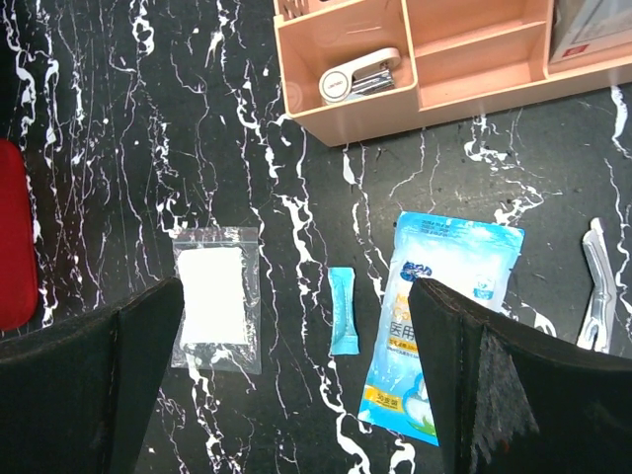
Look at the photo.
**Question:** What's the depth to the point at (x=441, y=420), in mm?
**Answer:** 115 mm

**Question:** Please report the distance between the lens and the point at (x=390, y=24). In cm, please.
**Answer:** 26.7 cm

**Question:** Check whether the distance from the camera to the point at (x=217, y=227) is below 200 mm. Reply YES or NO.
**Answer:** NO

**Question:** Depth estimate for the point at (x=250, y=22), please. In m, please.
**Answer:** 0.359 m

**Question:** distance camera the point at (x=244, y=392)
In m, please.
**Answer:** 0.362 m

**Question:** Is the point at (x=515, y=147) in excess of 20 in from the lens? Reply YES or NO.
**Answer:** NO

